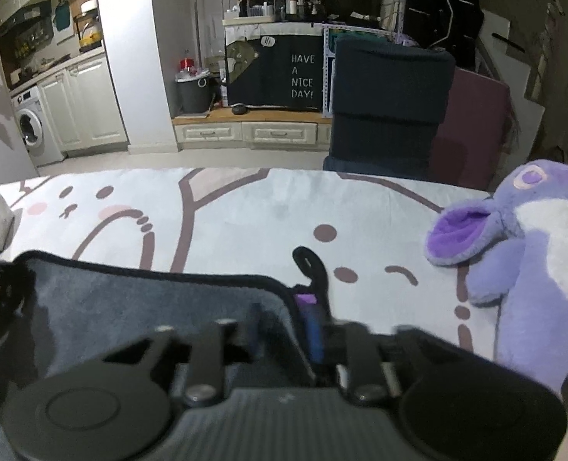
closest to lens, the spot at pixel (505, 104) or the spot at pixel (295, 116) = spot at pixel (505, 104)
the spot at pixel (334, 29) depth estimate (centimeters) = 132
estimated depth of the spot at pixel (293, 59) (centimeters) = 152
